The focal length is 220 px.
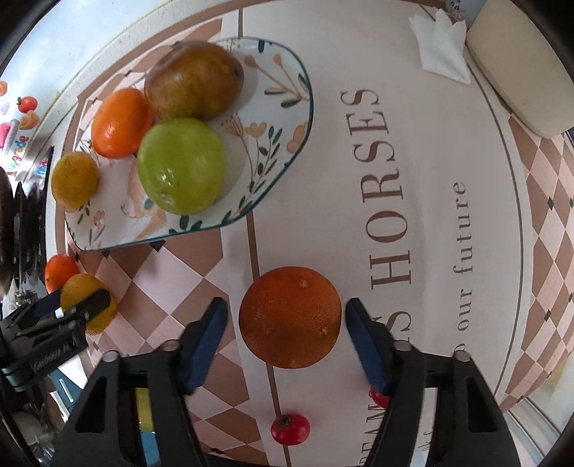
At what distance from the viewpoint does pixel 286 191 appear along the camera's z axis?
14.0 centimetres

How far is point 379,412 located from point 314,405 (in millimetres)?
56

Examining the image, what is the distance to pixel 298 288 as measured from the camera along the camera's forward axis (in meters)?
0.098

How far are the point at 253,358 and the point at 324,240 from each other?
100 mm

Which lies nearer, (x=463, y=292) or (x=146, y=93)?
(x=146, y=93)

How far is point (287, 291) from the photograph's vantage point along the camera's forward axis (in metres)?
0.097

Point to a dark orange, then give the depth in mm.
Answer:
[290,316], 92 mm

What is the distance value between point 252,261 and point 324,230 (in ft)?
0.168

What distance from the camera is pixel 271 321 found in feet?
0.305

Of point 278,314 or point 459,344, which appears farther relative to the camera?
point 459,344

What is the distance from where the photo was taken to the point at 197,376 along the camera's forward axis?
2.64 inches

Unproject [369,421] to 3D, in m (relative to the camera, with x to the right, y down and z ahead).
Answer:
(0.071, 0.151, 0.133)

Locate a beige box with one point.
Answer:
(520, 65)

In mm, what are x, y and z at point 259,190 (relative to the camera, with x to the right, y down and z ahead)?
(-14, -28, 115)

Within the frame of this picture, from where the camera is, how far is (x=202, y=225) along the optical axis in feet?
0.395

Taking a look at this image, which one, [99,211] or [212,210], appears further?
[99,211]

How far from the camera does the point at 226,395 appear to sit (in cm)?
15.4

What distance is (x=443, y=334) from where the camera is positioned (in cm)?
12.3

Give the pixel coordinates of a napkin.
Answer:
(441, 43)

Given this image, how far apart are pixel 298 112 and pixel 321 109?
0.032 meters
